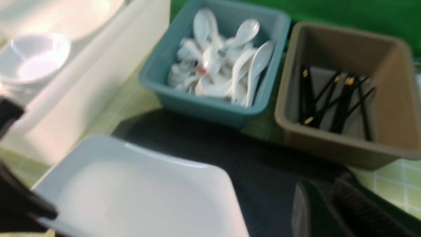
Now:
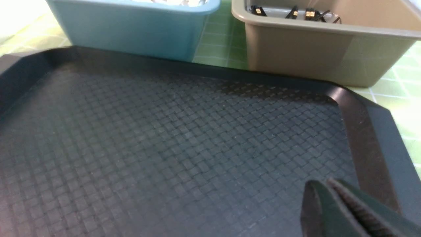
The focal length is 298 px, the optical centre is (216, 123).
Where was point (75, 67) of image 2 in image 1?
[164, 128]
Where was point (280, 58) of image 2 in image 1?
[305, 145]
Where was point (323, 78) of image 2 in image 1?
[338, 160]
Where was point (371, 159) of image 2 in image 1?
out of view
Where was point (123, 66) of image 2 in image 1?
[195, 129]
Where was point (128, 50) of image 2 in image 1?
[200, 118]
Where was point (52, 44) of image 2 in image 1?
[146, 101]
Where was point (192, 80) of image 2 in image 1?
[241, 148]
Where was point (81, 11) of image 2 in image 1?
[173, 99]
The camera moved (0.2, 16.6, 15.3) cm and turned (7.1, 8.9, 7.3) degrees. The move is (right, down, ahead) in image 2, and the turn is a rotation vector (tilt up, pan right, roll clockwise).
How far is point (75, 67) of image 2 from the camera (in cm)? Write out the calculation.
In image 1: (164, 128)
Lens distortion: small
Corrected for the turn = (164, 128) rotated by (-7.1, -8.9, -7.3) degrees = (117, 176)
Parallax in y = 176 - 67 = 109 px
Pixels from centre = 176 - 123 = 53 px
Depth = (focal length * move down - pixels from centre * move ahead) / parallax = (298 * 16.6 - 53 * 15.3) / 109 = (4946.8 - 810.9) / 109 = 4135.9 / 109 = 37.9 cm
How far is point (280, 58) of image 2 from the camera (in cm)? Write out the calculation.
In image 1: (305, 145)
Lens distortion: small
Corrected for the turn = (305, 145) rotated by (-7.1, -8.9, -7.3) degrees = (262, 173)
Parallax in y = 173 - 58 = 115 px
Pixels from centre = 173 - 123 = 50 px
Depth = (focal length * move down - pixels from centre * move ahead) / parallax = (298 * 16.6 - 50 * 15.3) / 115 = (4946.8 - 765) / 115 = 4181.8 / 115 = 36.4 cm
